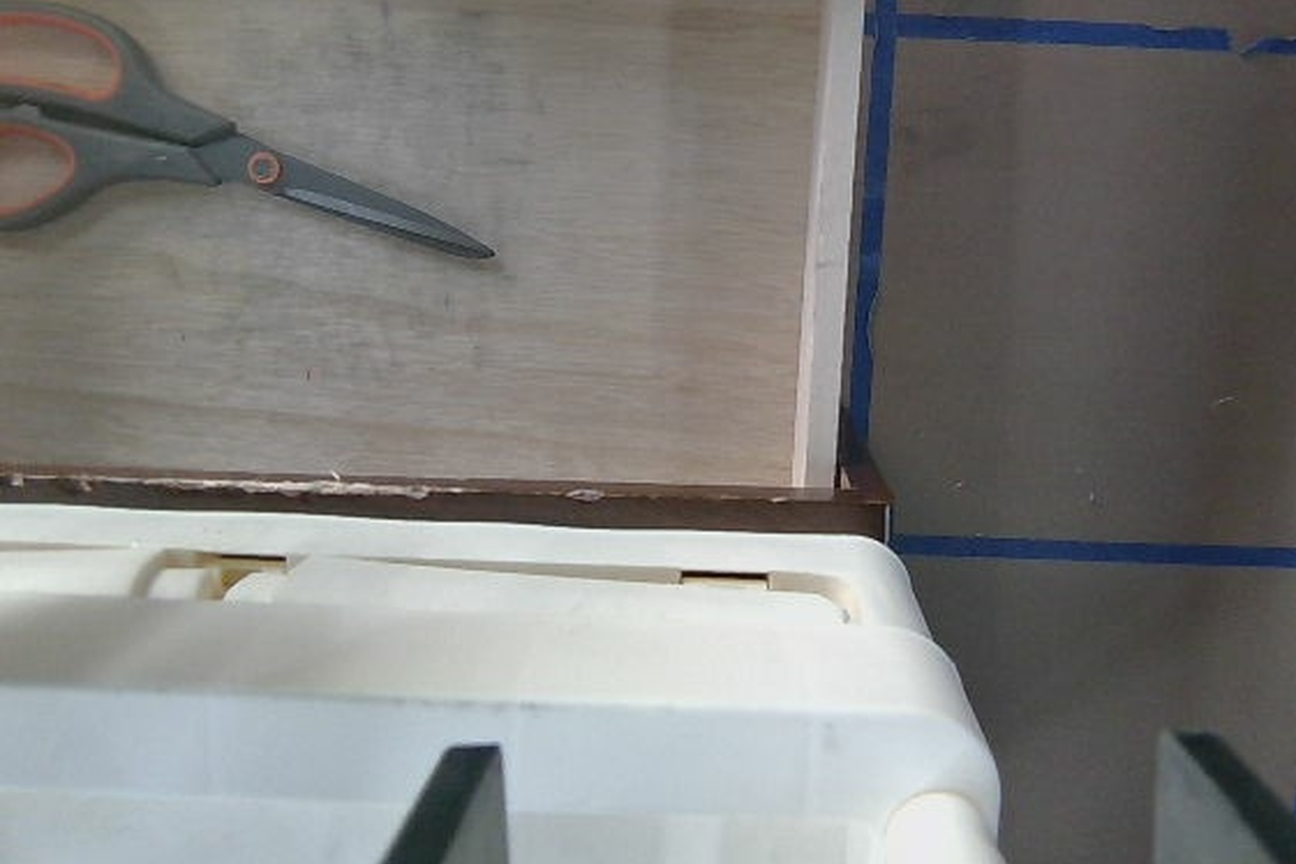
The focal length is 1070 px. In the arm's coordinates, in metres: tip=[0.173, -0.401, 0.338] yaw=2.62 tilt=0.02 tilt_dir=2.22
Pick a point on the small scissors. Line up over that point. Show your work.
Small scissors: at (79, 135)
Going straight down, the gripper lands at: (801, 630)
Gap right in the picture ≈ -0.226 m
Gap up in the picture ≈ 0.120 m
Picture right, in the arm's axes = (cos(yaw), sin(yaw)) = (cos(2.62), sin(2.62)) = (-0.867, 0.498)
Picture up, in the arm's axes = (-sin(yaw), cos(yaw)) = (-0.498, -0.867)
Move = gap right × picture right + gap up × picture up = -0.226 × (-0.867, 0.498) + 0.120 × (-0.498, -0.867) = (0.136, -0.217) m
Goal = tip + move = (0.173, -0.401) + (0.136, -0.217) = (0.309, -0.618) m
Length of the move = √(0.136² + (-0.217)²) = 0.256 m
Lined up before moving (within 0.02 m)? 0.256 ≥ 0.02, so no
